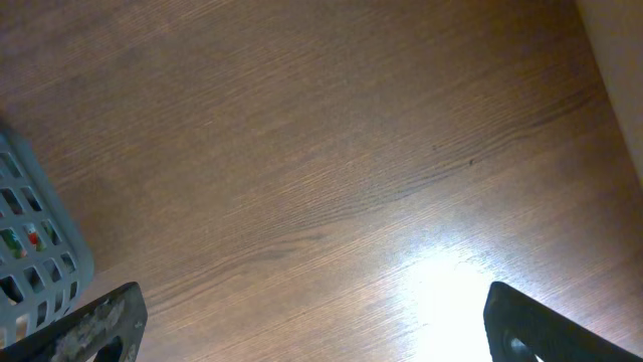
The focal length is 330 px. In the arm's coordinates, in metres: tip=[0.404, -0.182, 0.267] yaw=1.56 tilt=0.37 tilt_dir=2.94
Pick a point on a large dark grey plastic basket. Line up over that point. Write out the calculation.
Large dark grey plastic basket: at (45, 278)
Where the gripper would land: (302, 196)
Offset right in the picture ≈ -0.220 m
Offset up in the picture ≈ -0.059 m
Picture right, in the arm's axes = (cos(yaw), sin(yaw)) = (cos(1.56), sin(1.56)) = (0.011, 1.000)
Picture up, in the arm's axes = (-sin(yaw), cos(yaw)) = (-1.000, 0.011)
Move = offset right · picture right + offset up · picture up = -0.220 · (0.011, 1.000) + (-0.059) · (-1.000, 0.011) = (0.057, -0.221) m
New position = tip + move = (0.404, -0.182) + (0.057, -0.221) = (0.461, -0.403) m
Distance to move = √(0.057² + (-0.221)²) = 0.228 m
Already lined up (within 0.02 m)? 0.228 ≥ 0.02, so no
